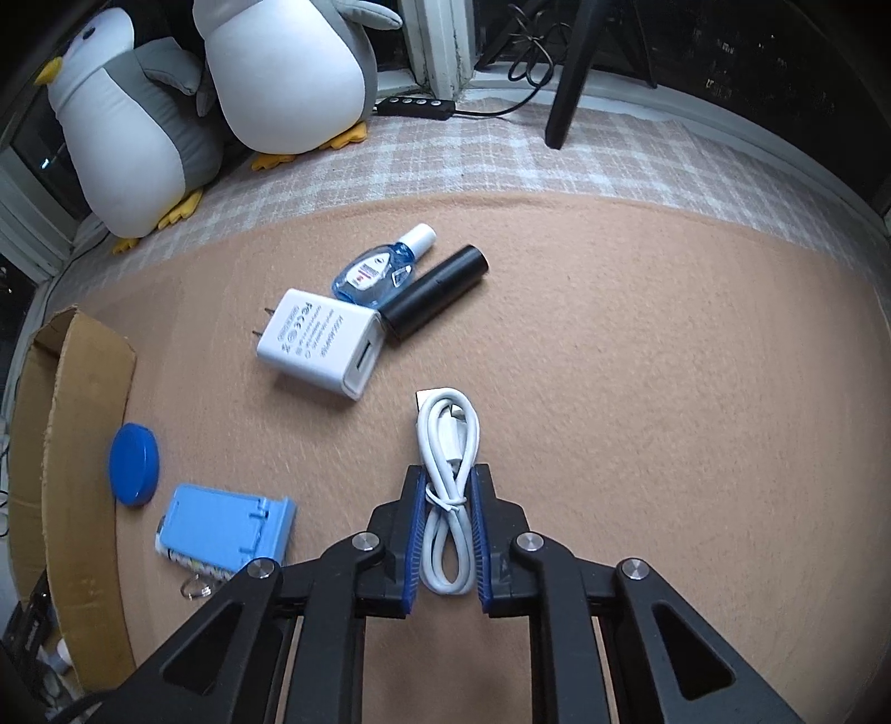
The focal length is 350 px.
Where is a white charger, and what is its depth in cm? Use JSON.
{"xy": [320, 351], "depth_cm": 12.7}
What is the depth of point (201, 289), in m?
0.180
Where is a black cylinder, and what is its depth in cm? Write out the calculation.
Position in the image: (437, 290)
Edge pixels: (420, 277), (444, 310)
Span in the image = sqrt((444 - 420)^2 + (310 - 277)^2) = 41 px
True span ≈ 1.8 cm
Depth = focal length * true span / span in the image = 350 * 1.8 / 41 = 15.4 cm
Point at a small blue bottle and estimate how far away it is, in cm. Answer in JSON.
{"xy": [373, 273], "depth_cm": 14.3}
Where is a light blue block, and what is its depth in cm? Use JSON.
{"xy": [225, 529], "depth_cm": 11.8}
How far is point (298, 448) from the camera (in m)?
0.139
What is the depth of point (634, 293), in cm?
14.6
